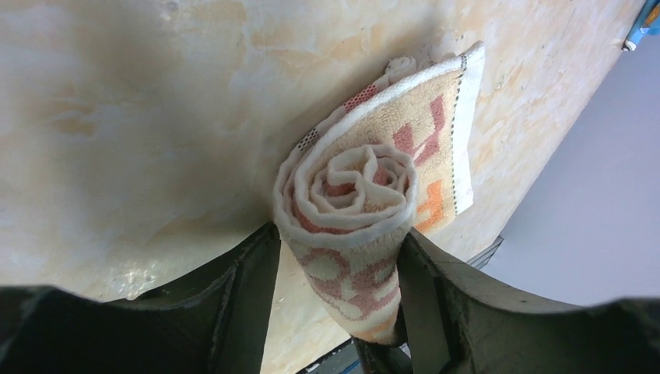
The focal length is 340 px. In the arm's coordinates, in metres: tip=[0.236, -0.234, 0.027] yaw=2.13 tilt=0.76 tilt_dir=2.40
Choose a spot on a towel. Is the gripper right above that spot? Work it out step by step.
Towel: at (374, 173)
Where the gripper would land: (335, 230)
Gap right in the picture ≈ 0.014 m
Gap up in the picture ≈ 0.029 m
Picture right, in the arm's axes = (cos(yaw), sin(yaw)) = (cos(2.13), sin(2.13)) = (-0.531, 0.848)
Picture up, in the arm's axes = (-sin(yaw), cos(yaw)) = (-0.848, -0.531)
Move = gap right × picture right + gap up × picture up = 0.014 × (-0.531, 0.848) + 0.029 × (-0.848, -0.531) = (-0.032, -0.004) m
Target = tip + move = (0.236, -0.234) + (-0.032, -0.004) = (0.204, -0.238) m
Distance to move = √((-0.032)² + (-0.004)²) = 0.032 m
Lined up (within 0.02 m)? 0.032 ≥ 0.02, so no
